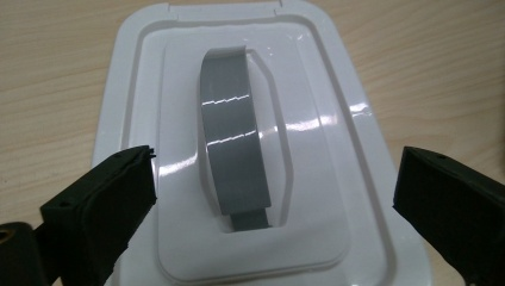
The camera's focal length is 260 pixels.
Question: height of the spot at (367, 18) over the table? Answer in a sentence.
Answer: Relative to the table, the height of the spot at (367, 18) is 0.000 metres.

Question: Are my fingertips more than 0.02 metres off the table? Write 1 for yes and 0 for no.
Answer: 1

